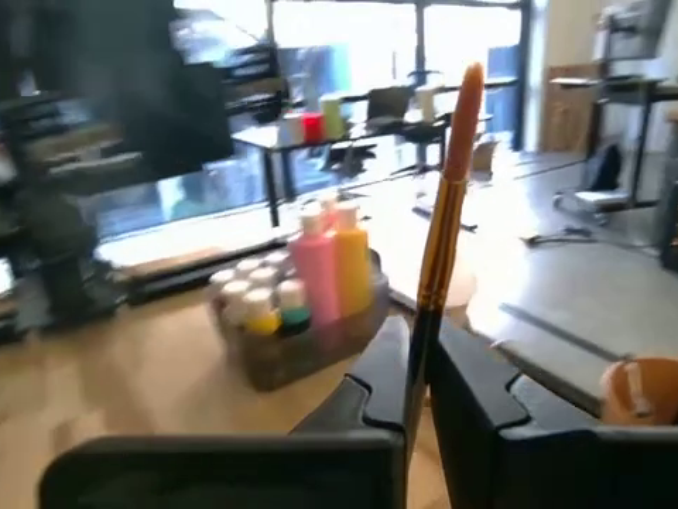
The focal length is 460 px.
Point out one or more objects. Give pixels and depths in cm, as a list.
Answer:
- paint bottles (297, 287): 48.9 cm

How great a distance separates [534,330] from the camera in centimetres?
199.2

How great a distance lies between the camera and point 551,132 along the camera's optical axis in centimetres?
465.3

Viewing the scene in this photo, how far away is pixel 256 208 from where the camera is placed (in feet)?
11.966

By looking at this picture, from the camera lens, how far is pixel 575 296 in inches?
87.23

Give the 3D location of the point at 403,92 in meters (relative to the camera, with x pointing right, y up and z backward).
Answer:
(0.410, 1.021, -2.863)

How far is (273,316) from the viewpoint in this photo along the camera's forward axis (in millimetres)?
483

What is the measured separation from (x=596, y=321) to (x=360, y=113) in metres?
1.857

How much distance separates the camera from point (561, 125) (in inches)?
180.20

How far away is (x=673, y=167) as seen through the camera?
238.5cm

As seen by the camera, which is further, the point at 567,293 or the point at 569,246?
the point at 569,246

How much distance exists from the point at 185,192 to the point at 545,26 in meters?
3.744

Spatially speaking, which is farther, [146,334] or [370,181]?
[370,181]

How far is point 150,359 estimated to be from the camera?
0.573 meters

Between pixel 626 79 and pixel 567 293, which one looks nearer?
pixel 567 293

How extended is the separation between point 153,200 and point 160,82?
334.4cm

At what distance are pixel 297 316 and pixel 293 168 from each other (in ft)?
10.851

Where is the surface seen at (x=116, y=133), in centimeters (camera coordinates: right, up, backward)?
(-13.7, 7.5, -29.6)
